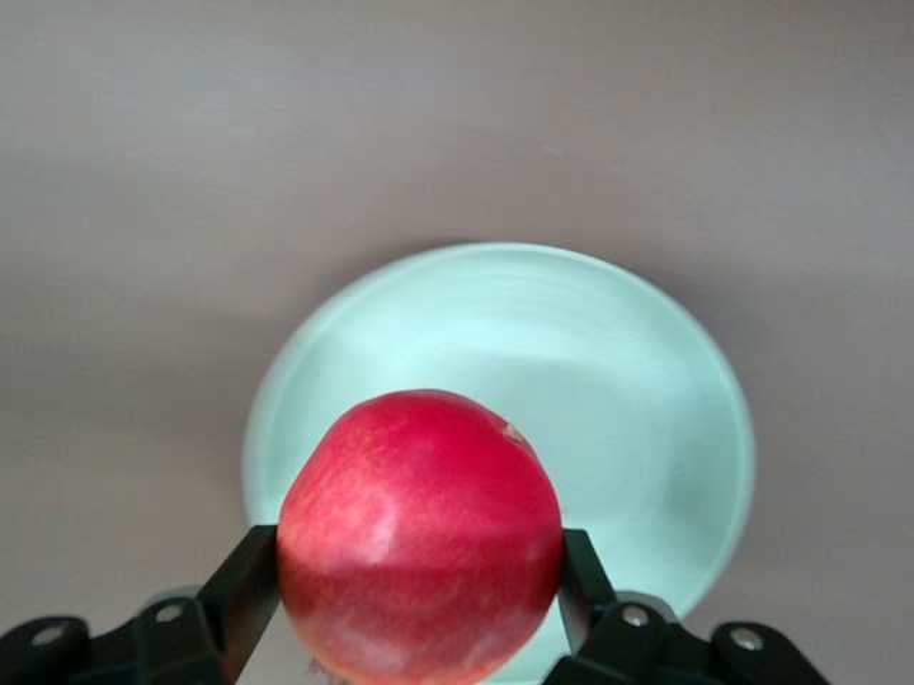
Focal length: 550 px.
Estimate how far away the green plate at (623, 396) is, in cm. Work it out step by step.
Physical size ≈ 22.9 cm
Opposite edges: (277, 357), (753, 461)
Apparent size = √((753 - 277)² + (461 - 357)²) = 487 px
Depth = focal length · physical size / apparent size = 550 · 22.9 / 487 = 25.9 cm
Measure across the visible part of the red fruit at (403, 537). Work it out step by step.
Physical size ≈ 7.0 cm
Opposite edges: (277, 537), (561, 537)
Apparent size = 561 - 277 = 284 px
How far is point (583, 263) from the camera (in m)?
0.237
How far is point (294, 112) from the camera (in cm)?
23.8
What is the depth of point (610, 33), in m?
0.230
